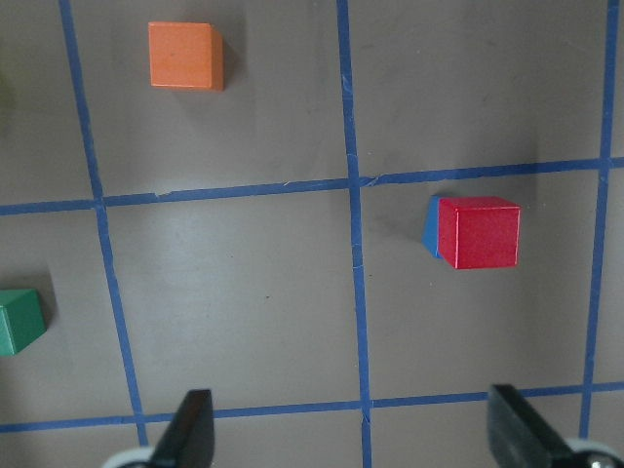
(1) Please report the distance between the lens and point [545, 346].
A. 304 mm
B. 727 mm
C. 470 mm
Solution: C
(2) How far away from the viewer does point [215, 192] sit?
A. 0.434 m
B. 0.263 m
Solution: A
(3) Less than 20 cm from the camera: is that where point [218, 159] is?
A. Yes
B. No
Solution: B
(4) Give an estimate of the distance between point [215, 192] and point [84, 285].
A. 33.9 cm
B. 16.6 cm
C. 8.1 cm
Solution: B
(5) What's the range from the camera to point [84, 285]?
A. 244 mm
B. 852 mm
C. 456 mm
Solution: C
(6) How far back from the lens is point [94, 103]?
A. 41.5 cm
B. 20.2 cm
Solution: A
